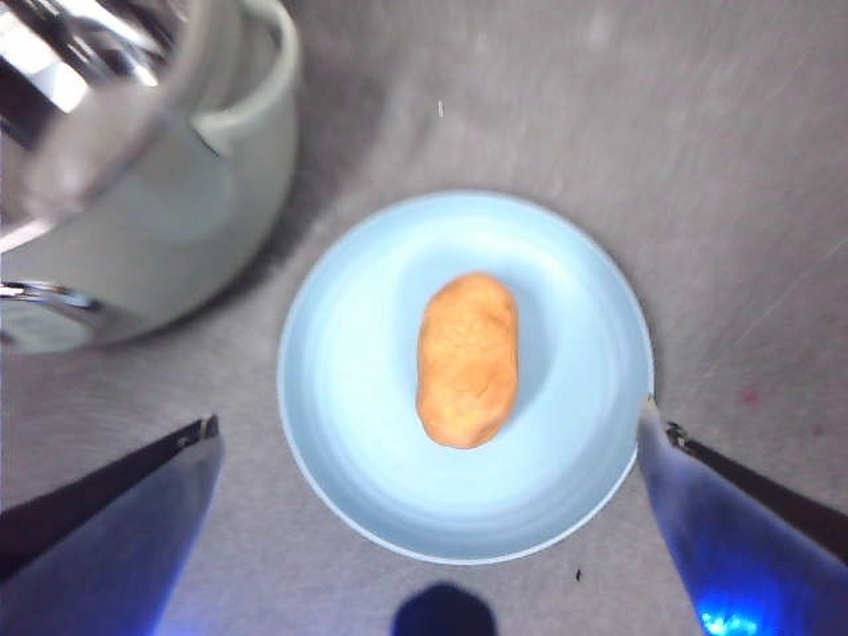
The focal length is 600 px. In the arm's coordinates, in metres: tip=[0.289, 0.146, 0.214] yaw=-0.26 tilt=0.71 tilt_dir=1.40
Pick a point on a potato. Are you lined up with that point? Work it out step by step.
Potato: pixel (467, 357)
Where the gripper would land if lowered straight down: (457, 487)
Error right in the image ≈ 0.006 m
Error up in the image ≈ 0.056 m
Image right, in the arm's axes = (cos(yaw), sin(yaw)) = (cos(-0.26), sin(-0.26)) = (0.966, -0.257)
Image up, in the arm's axes = (-sin(yaw), cos(yaw)) = (0.257, 0.966)
Move = error right × image right + error up × image up = 0.006 × (0.966, -0.257) + 0.056 × (0.257, 0.966) = (0.020, 0.053) m
Target = tip + move = (0.289, 0.146) + (0.020, 0.053) = (0.309, 0.199) m
Distance to move = √(0.020² + 0.053²) = 0.057 m
Lined up (within 0.02 m)? 0.057 ≥ 0.02, so no
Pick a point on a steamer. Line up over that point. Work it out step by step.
Steamer: pixel (200, 199)
Where the gripper would land if lowered straight down: (457, 487)
Error right in the image ≈ -0.119 m
Error up in the image ≈ 0.126 m
Image right, in the arm's axes = (cos(yaw), sin(yaw)) = (cos(-0.26), sin(-0.26)) = (0.966, -0.257)
Image up, in the arm's axes = (-sin(yaw), cos(yaw)) = (0.257, 0.966)
Move = error right × image right + error up × image up = -0.119 × (0.966, -0.257) + 0.126 × (0.257, 0.966) = (-0.083, 0.152) m
Target = tip + move = (0.289, 0.146) + (-0.083, 0.152) = (0.206, 0.298) m
Distance to move = √((-0.083)² + 0.152²) = 0.173 m
Lined up before moving (within 0.02 m)? 0.173 ≥ 0.02, so no
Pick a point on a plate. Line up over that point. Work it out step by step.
Plate: pixel (345, 396)
Where the gripper would land if lowered straight down: (457, 487)
Error right in the image ≈ -0.064 m
Error up in the image ≈ 0.049 m
Image right, in the arm's axes = (cos(yaw), sin(yaw)) = (cos(-0.26), sin(-0.26)) = (0.966, -0.257)
Image up, in the arm's axes = (-sin(yaw), cos(yaw)) = (0.257, 0.966)
Move = error right × image right + error up × image up = -0.064 × (0.966, -0.257) + 0.049 × (0.257, 0.966) = (-0.049, 0.064) m
Target = tip + move = (0.289, 0.146) + (-0.049, 0.064) = (0.240, 0.210) m
Distance to move = √((-0.049)² + 0.064²) = 0.081 m
Lined up before moving (within 0.02 m)? 0.081 ≥ 0.02, so no
